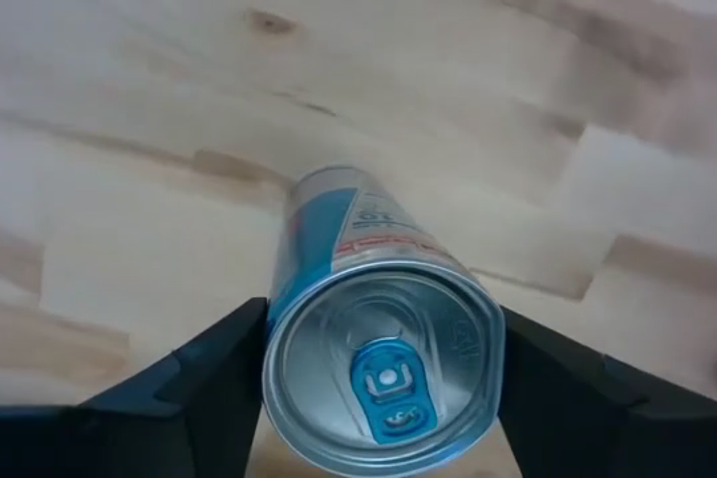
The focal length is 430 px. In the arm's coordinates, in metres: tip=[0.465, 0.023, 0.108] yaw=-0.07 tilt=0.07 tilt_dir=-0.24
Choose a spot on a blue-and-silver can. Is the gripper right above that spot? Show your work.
Blue-and-silver can: pixel (381, 364)
Going straight down, the gripper lands at: (374, 317)
Gap right in the image ≈ -0.001 m
Gap up in the image ≈ -0.001 m
Image right, in the arm's axes = (cos(yaw), sin(yaw)) = (cos(-0.07), sin(-0.07)) = (0.998, -0.070)
Image up, in the arm's axes = (-sin(yaw), cos(yaw)) = (0.070, 0.998)
Move = gap right · image right + gap up · image up = -0.001 · (0.998, -0.070) + (-0.001) · (0.070, 0.998) = (-0.001, -0.001) m
New position = tip + move = (0.465, 0.023) + (-0.001, -0.001) = (0.464, 0.022) m
Distance to move = √((-0.001)² + (-0.001)²) = 0.001 m
Lined up (within 0.02 m)? 0.001 < 0.02, so yes
